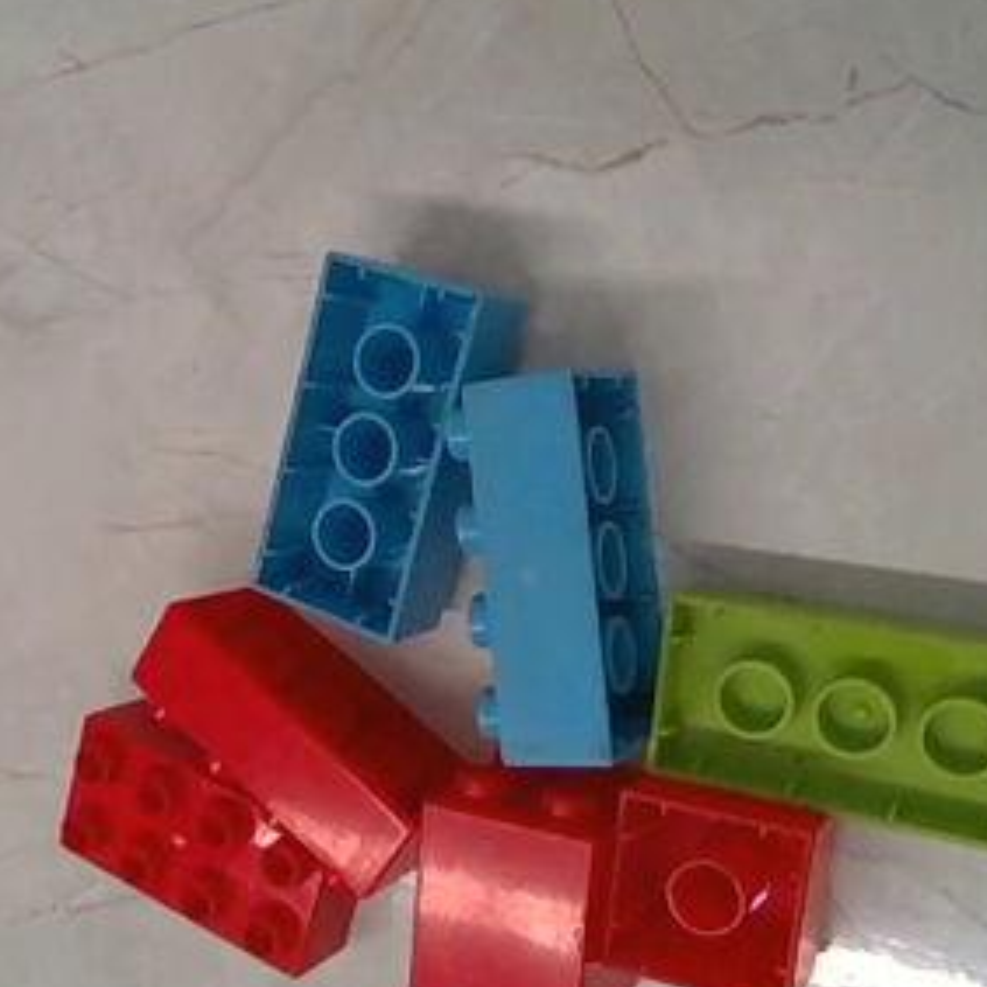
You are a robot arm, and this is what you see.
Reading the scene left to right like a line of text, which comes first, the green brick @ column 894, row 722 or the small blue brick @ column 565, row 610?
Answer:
the small blue brick
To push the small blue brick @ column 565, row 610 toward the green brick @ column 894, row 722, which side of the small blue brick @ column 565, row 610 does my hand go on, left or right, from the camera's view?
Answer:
left
